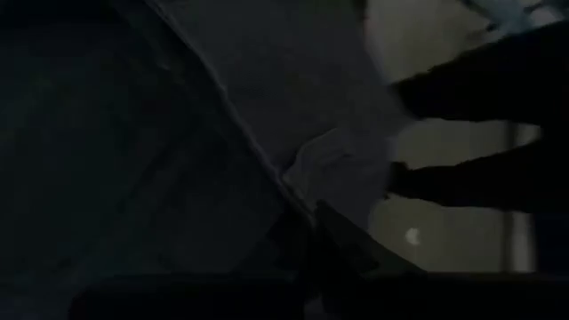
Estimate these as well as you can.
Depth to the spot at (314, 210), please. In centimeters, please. 9.4 cm
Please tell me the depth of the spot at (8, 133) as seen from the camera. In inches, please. 6.1 in
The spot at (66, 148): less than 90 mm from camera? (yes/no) no
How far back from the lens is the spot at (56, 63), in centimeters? 16.8 cm
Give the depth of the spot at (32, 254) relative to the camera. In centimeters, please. 15.2 cm
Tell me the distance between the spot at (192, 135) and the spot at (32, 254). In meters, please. 0.107 m
